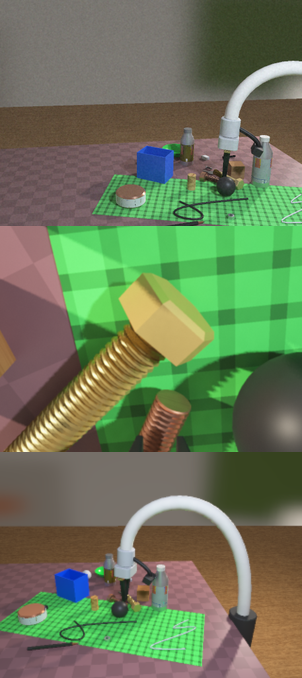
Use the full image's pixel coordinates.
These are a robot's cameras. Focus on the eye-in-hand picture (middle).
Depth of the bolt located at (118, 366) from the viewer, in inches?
roughly 4.2in
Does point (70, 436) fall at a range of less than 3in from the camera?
no
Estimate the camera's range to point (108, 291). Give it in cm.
roughly 12.2cm
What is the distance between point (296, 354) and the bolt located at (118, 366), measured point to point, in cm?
roughly 6.5cm
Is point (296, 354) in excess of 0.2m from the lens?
no
